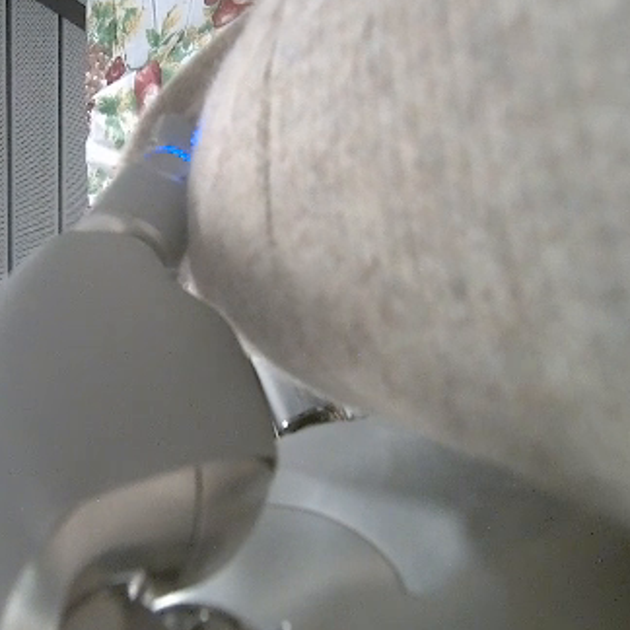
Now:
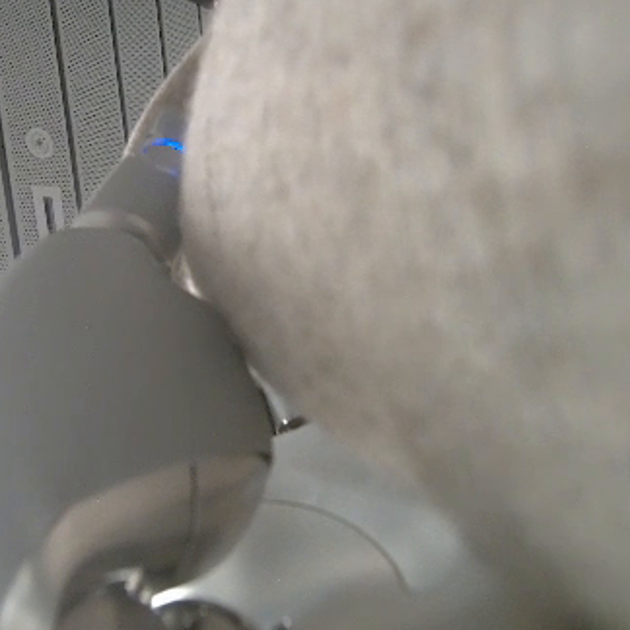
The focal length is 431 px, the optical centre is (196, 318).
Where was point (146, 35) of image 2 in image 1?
[43, 63]
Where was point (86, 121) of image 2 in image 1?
out of view
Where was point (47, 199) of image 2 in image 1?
out of view
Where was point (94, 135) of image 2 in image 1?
out of view
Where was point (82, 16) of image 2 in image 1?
out of view
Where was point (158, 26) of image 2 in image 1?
[57, 56]
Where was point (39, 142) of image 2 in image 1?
out of view
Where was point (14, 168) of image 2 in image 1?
out of view
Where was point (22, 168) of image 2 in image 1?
out of view
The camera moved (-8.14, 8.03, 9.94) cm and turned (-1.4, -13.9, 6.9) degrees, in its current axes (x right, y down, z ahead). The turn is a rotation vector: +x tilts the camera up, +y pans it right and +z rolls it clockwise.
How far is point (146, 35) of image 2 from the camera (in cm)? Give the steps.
Same point in image 1: (43, 63)
Lens distortion: small, but non-square pixels can throw off triangulation
Depth ≈ 142.9 cm
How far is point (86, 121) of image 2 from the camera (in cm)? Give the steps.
Same point in image 1: out of view, so can't triangulate
Depth ≈ 127.4 cm
